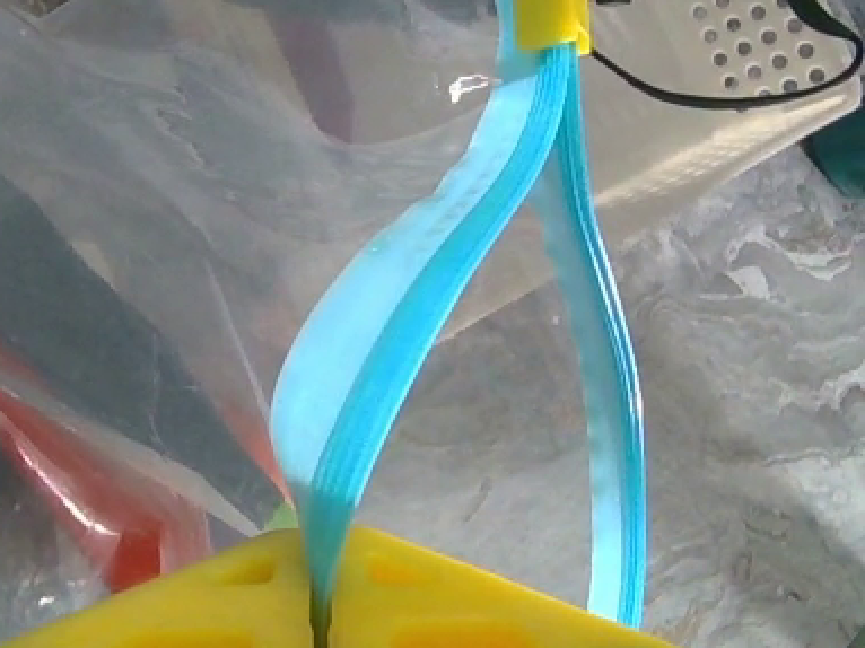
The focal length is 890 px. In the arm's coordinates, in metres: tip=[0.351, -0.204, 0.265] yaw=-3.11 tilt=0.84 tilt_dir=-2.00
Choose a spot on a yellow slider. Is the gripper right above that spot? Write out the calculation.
Yellow slider: at (547, 3)
Going straight down, the gripper lands at: (8, 521)
Gap right in the image ≈ 0.031 m
Gap up in the image ≈ 0.072 m
Image right, in the arm's axes = (cos(yaw), sin(yaw)) = (cos(-3.11), sin(-3.11)) = (-1.000, -0.032)
Image up, in the arm's axes = (-sin(yaw), cos(yaw)) = (0.032, -1.000)
Move = gap right * image right + gap up * image up = 0.031 * (-1.000, -0.032) + 0.072 * (0.032, -1.000) = (-0.029, -0.073) m
Goal = tip + move = (0.351, -0.204) + (-0.029, -0.073) = (0.322, -0.277) m
Length of the move = sqrt((-0.029)^2 + (-0.073)^2) = 0.079 m
Lined up (within 0.02 m)? 0.079 >= 0.02, so no
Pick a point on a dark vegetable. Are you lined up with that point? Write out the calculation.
Dark vegetable: at (55, 285)
Going straight down, the gripper lands at: (8, 521)
Gap right in the image ≈ 0.008 m
Gap up in the image ≈ 0.078 m
Image right, in the arm's axes = (cos(yaw), sin(yaw)) = (cos(-3.11), sin(-3.11)) = (-1.000, -0.032)
Image up, in the arm's axes = (-sin(yaw), cos(yaw)) = (0.032, -1.000)
Move = gap right * image right + gap up * image up = 0.008 * (-1.000, -0.032) + 0.078 * (0.032, -1.000) = (-0.006, -0.078) m
Goal = tip + move = (0.351, -0.204) + (-0.006, -0.078) = (0.345, -0.282) m
Length of the move = sqrt((-0.006)^2 + (-0.078)^2) = 0.078 m
Lined up (within 0.02 m)? 0.078 >= 0.02, so no
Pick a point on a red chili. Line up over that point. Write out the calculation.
Red chili: at (77, 500)
Going straight down, the gripper lands at: (8, 521)
Gap right in the image ≈ 0.021 m
Gap up in the image ≈ 0.006 m
Image right, in the arm's axes = (cos(yaw), sin(yaw)) = (cos(-3.11), sin(-3.11)) = (-1.000, -0.032)
Image up, in the arm's axes = (-sin(yaw), cos(yaw)) = (0.032, -1.000)
Move = gap right * image right + gap up * image up = 0.021 * (-1.000, -0.032) + 0.006 * (0.032, -1.000) = (-0.021, -0.007) m
Goal = tip + move = (0.351, -0.204) + (-0.021, -0.007) = (0.330, -0.211) m
Length of the move = sqrt((-0.021)^2 + (-0.007)^2) = 0.022 m
Lined up to begin with (within 0.02 m)? 0.022 >= 0.02, so no
